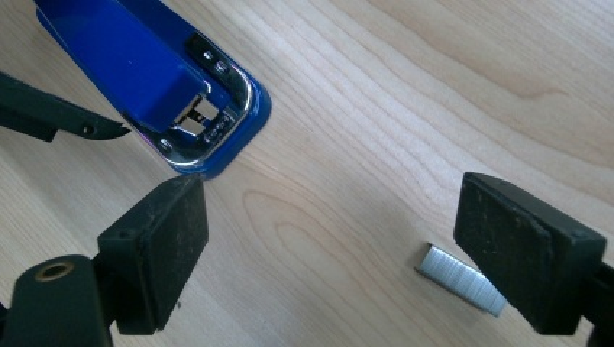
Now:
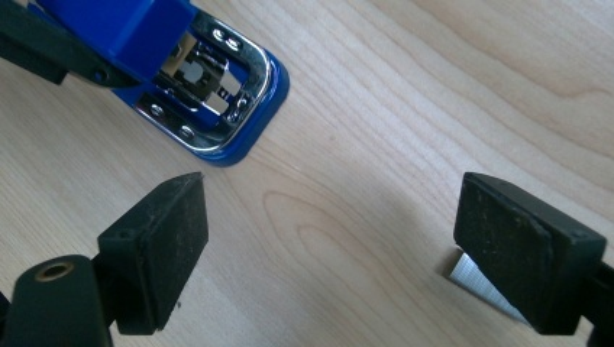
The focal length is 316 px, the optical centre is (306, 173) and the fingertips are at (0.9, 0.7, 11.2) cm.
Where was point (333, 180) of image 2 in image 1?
[309, 179]
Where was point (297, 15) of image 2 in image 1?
[274, 24]
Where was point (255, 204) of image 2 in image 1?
[235, 203]
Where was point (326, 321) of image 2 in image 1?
[303, 315]
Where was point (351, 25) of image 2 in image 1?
[325, 33]
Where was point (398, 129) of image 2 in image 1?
[371, 130]
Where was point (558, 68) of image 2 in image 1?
[518, 71]
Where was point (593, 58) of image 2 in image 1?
[550, 62]
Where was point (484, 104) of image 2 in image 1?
[450, 106]
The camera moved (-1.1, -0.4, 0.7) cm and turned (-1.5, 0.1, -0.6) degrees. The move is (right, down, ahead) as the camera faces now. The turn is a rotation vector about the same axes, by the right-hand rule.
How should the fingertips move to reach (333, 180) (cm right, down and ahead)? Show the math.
In image 1: (309, 179)
Lens distortion: small
Without the rotation = (309, 179) rotated by (1.5, -0.1, 0.6) degrees = (308, 171)
Shift in x = 308 - 333 = -25 px
Pixels from centre = 308 - 306 = 2 px
Depth = (focal length * move right - pixels from centre * move ahead) / shift = (316 * (-1.1) - 2 * 0.7) / (-25) = (-347.6 - 1.4) / (-25) = -349 / (-25) = 14.0 cm
Right of the camera = (x - centre x) * depth / focal length = (333 - 306) * 14.0 / 316 = 1.2 cm
Down from the camera = (y - centre y) * depth / focal length = (180 - 173) * 14.0 / 316 = 0.3 cm
From the fingertips = (right, down, depth) - fingertips = (1.2, 0.3, 14.0) - (0.9, 0.7, 11.2) = (0.3, -0.4, 2.8) cm
Is that point where the fingertips would close? no
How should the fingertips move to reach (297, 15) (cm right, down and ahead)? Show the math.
In image 1: (274, 24)
Lens distortion: small
Without the rotation = (274, 24) rotated by (1.5, -0.1, 0.6) degrees = (275, 13)
Shift in x = 275 - 297 = -22 px
Pixels from centre = 275 - 306 = -31 px
Depth = (focal length * move right - pixels from centre * move ahead) / shift = (316 * (-1.1) - (-31) * 0.7) / (-22) = (-347.6 - (-21.7)) / (-22) = -325.9 / (-22) = 14.8 cm
Right of the camera = (x - centre x) * depth / focal length = (297 - 306) * 14.8 / 316 = -0.4 cm
Down from the camera = (y - centre y) * depth / focal length = (15 - 173) * 14.8 / 316 = -7.4 cm
From the fingertips = (right, down, depth) - fingertips = (-0.4, -7.4, 14.8) - (0.9, 0.7, 11.2) = (-1.3, -8.1, 3.6) cm
Is that point where the fingertips would close? no
